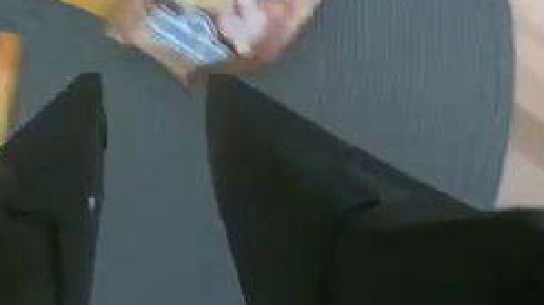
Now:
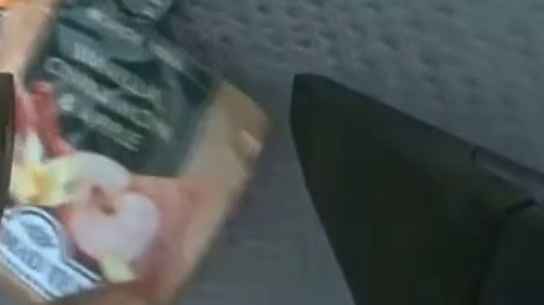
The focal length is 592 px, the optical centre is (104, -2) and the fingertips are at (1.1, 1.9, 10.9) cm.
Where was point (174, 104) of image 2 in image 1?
out of view
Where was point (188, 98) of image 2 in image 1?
out of view
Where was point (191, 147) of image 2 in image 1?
out of view
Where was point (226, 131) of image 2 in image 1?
out of view
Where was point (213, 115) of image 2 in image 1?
out of view
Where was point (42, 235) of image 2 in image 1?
[199, 26]
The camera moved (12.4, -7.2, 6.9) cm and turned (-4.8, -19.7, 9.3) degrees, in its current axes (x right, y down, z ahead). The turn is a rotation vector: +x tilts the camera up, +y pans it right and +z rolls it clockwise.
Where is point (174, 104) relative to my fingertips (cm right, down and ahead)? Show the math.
In image 1: out of view, so can't triangulate
Depth ≈ 12.2 cm
Right of the camera = (x - centre x) · depth / focal length = (174 - 104) · 12.2 / 592 = 1.4 cm
Down from the camera = (y - centre y) · depth / focal length = (104 - (-2)) · 12.2 / 592 = 2.2 cm
From the fingertips = (right, down, depth) - fingertips = (1.4, 2.2, 12.2) - (1.1, 1.9, 10.9) = (0.3, 0.3, 1.3) cm
If I closed now, would that point be between the fingertips? maybe
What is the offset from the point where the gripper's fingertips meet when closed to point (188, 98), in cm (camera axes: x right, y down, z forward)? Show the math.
In image 1: out of view, so can't triangulate
Depth ≈ 12.1 cm
Right of the camera = (x - centre x) · depth / focal length = (188 - 104) · 12.1 / 592 = 1.7 cm
Down from the camera = (y - centre y) · depth / focal length = (98 - (-2)) · 12.1 / 592 = 2.0 cm
From the fingertips = (right, down, depth) - fingertips = (1.7, 2.0, 12.1) - (1.1, 1.9, 10.9) = (0.6, 0.1, 1.2) cm
If I closed now, would that point be between the fingertips? maybe
